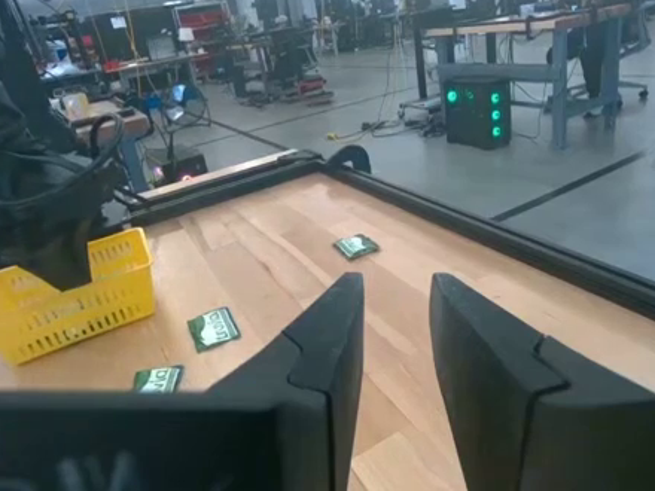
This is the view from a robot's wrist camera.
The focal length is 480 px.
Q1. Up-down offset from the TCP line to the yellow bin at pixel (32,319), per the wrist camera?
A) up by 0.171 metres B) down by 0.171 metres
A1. B

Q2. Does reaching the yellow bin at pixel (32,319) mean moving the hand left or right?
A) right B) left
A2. B

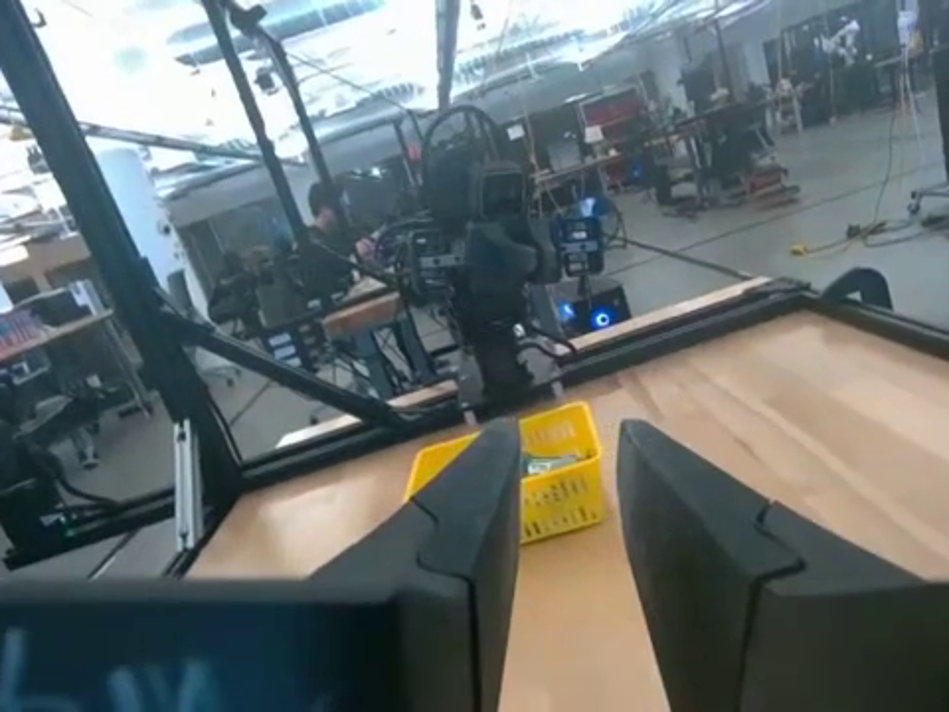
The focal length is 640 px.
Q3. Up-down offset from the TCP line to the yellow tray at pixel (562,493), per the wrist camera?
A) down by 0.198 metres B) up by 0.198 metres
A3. A

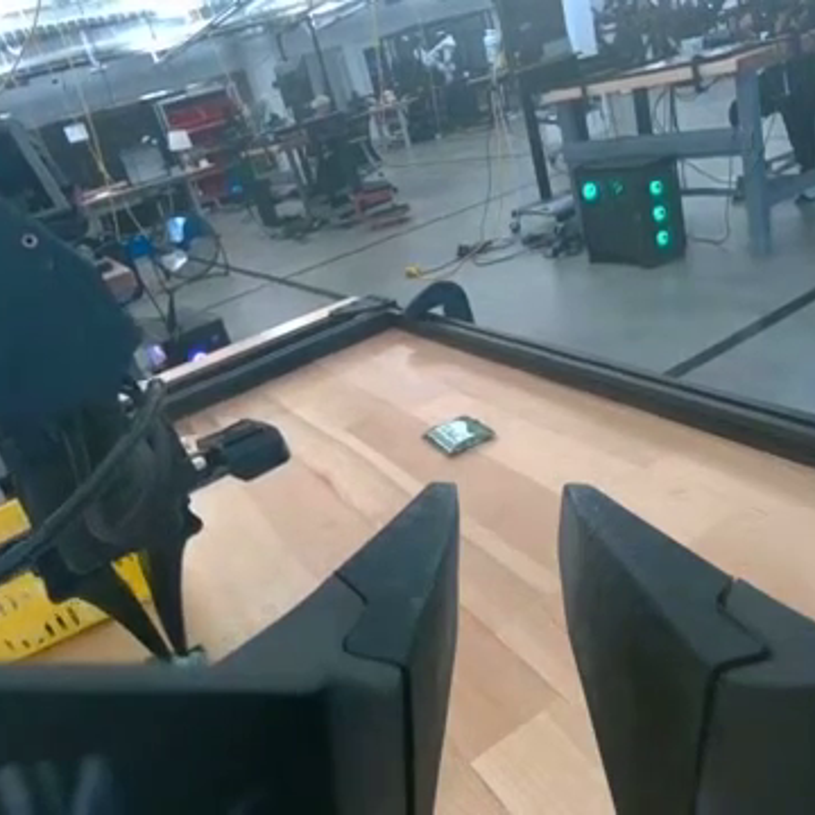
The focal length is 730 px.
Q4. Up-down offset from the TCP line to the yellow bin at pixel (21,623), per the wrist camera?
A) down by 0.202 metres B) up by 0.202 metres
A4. A

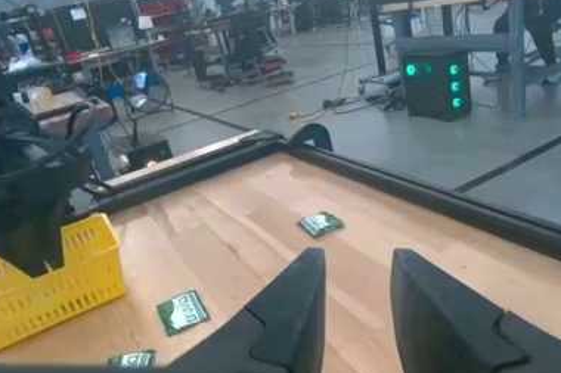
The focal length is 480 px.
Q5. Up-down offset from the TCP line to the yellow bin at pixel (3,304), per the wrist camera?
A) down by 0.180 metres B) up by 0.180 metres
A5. A

